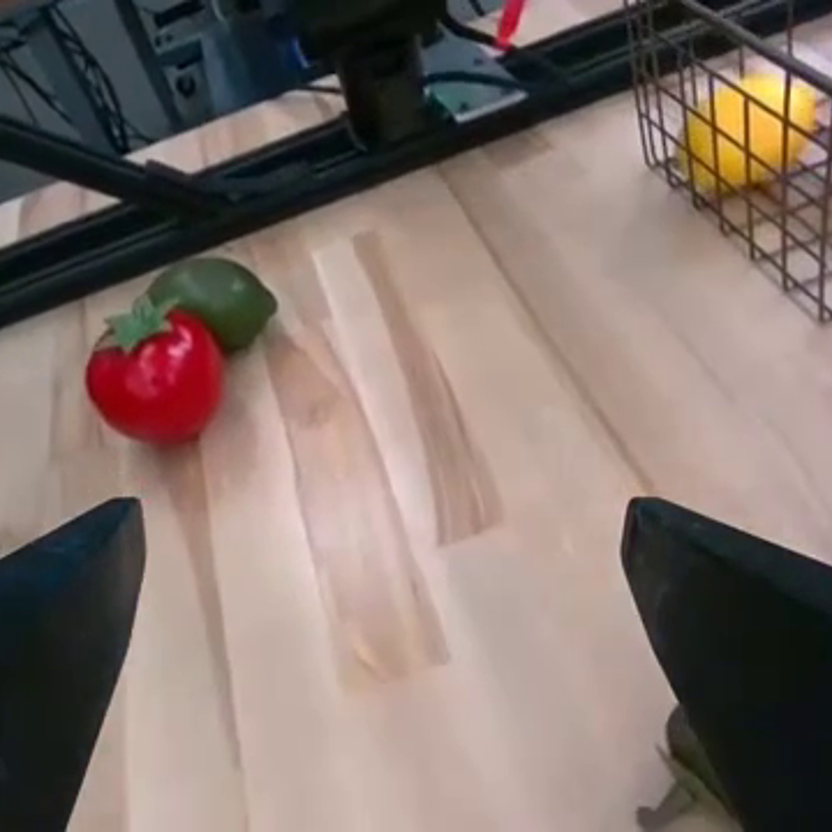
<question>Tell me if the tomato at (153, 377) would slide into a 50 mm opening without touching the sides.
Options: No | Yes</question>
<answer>No</answer>
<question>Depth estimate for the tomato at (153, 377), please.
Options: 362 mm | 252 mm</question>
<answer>362 mm</answer>
